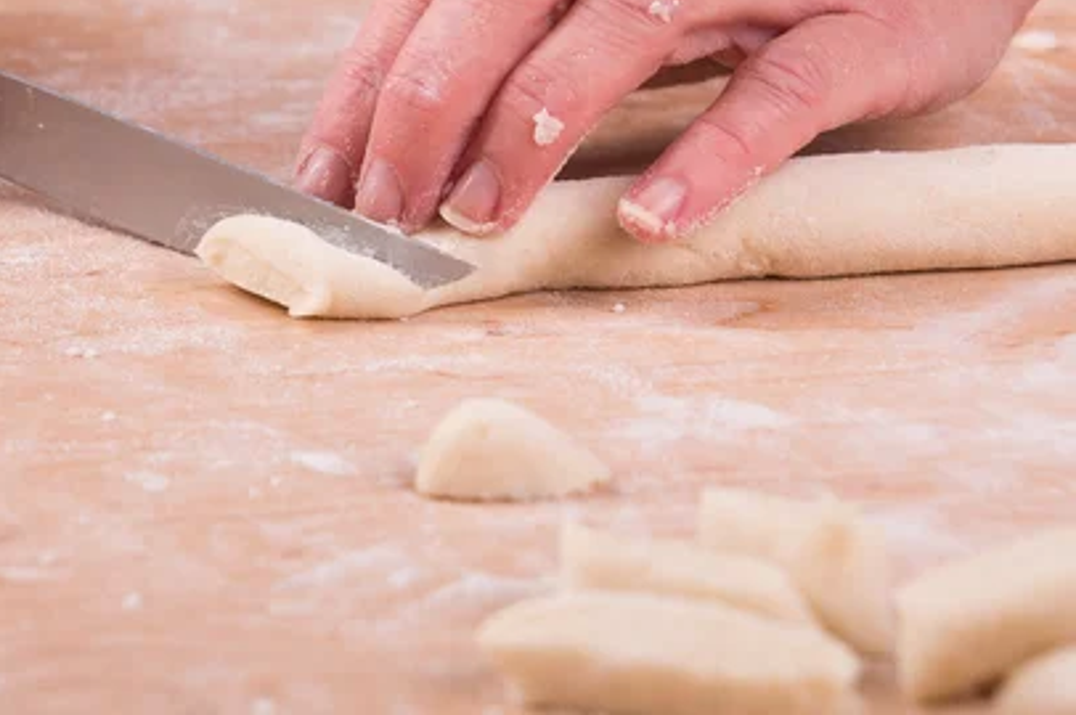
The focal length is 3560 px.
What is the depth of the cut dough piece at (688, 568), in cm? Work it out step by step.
Opposite edges: (558, 552), (801, 596)
Physical size ≈ 3.6 cm
Size in the image = √((801 − 558)² + (596 − 552)²) = 247 px
Depth = focal length × physical size ÷ size in the image = 3560 × 3.6 ÷ 247 = 51.9 cm
